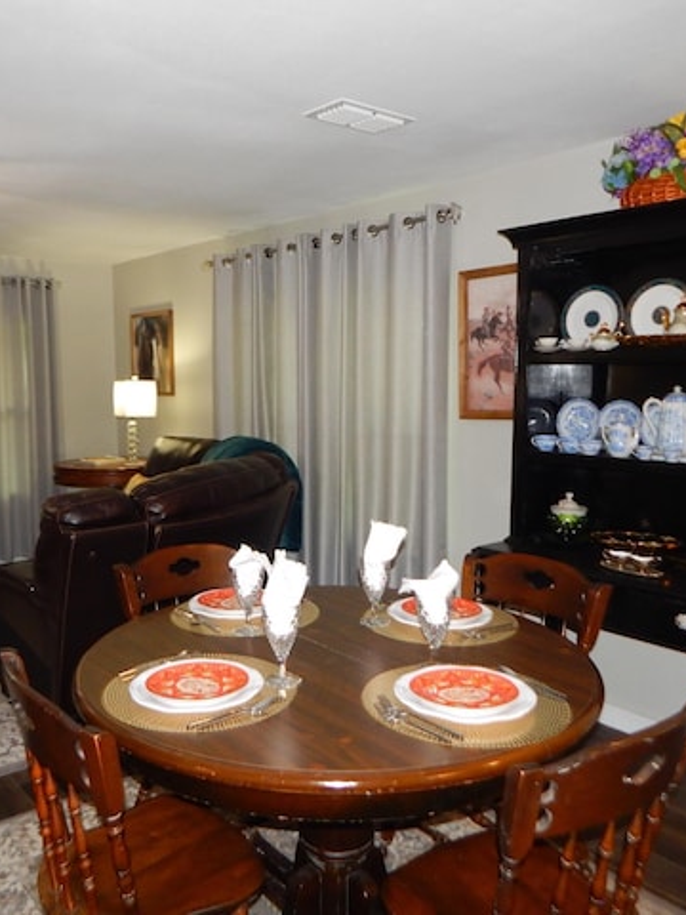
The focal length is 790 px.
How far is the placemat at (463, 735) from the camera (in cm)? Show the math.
Edge pixels: (361, 699), (571, 720)
Actual span ~ 38.0 cm
Apparent span = sqrt((571 - 361)**2 + (720 - 699)**2) = 211 px
Distance from the camera = focal length * actual span / apparent span = 790 * 38.0 / 211 = 142.3 cm
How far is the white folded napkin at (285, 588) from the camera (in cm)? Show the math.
Edge pixels: (294, 559), (274, 633)
Actual span ~ 15.8 cm
Apparent span = sqrt((294 - 274)**2 + (633 - 559)**2) = 77 px
Distance from the camera = focal length * actual span / apparent span = 790 * 15.8 / 77 = 162.1 cm
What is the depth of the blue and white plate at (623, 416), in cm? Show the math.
Edge pixels: (599, 417), (641, 417)
Actual span ~ 15.8 cm
Apparent span = 641 - 599 = 42 px
Distance from the camera = focal length * actual span / apparent span = 790 * 15.8 / 42 = 297.2 cm
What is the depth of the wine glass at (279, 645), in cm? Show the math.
Edge pixels: (281, 607), (282, 693)
Actual span ~ 17.7 cm
Apparent span = sqrt((282 - 281)**2 + (693 - 607)**2) = 86 px
Distance from the camera = focal length * actual span / apparent span = 790 * 17.7 / 86 = 162.6 cm
